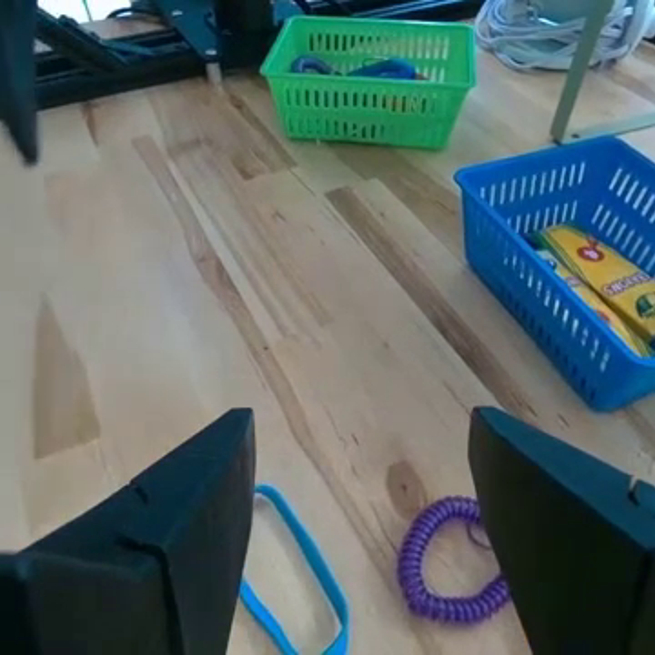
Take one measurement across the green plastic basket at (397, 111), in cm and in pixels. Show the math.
Physical span ≈ 14.6 cm
Edge pixels: (264, 75), (469, 87)
Span in the image = √((469 − 264)² + (87 − 75)²) = 205 px
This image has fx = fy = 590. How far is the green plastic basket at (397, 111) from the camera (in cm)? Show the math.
Distance from the camera = focal length × physical span / span in the image = 590 × 14.6 / 205 = 42.0 cm
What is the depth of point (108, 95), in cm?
52.1
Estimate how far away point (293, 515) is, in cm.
25.0
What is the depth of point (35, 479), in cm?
26.6
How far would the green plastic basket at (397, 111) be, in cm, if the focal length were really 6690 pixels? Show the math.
Distance from the camera = focal length × physical span / span in the image = 6690 × 14.6 / 205 = 476.5 cm
